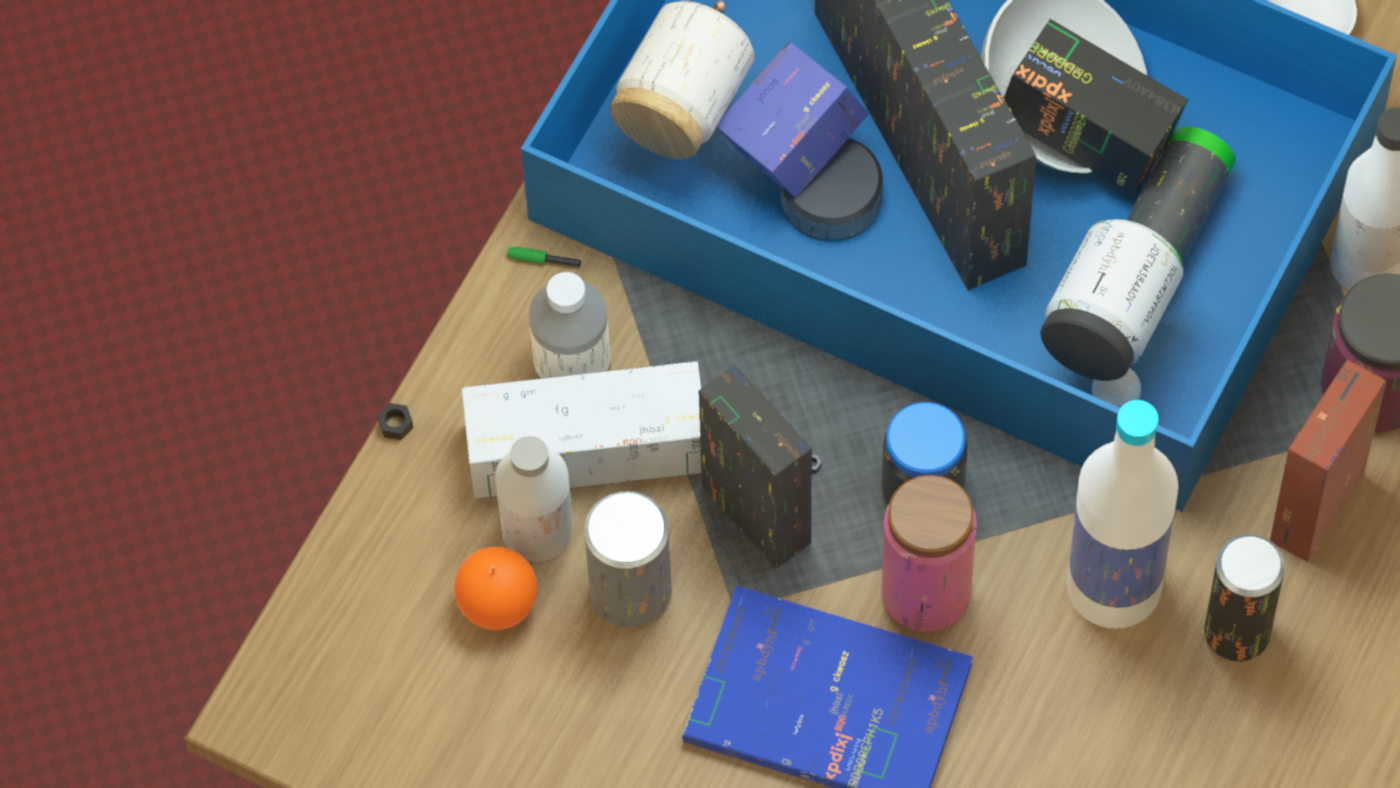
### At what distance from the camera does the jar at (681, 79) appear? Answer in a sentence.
It's 3.95 m away.

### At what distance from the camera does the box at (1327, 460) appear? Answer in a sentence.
It's 3.76 m away.

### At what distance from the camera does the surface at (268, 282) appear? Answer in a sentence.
It's 4.85 m away.

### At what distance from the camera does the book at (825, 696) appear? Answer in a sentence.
It's 3.84 m away.

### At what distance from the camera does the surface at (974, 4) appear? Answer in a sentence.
It's 4.14 m away.

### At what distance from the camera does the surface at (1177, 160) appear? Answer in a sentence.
It's 4.01 m away.

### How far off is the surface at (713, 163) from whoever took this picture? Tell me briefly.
About 4.08 m.

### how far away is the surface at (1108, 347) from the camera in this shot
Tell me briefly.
Looks like 3.86 m.

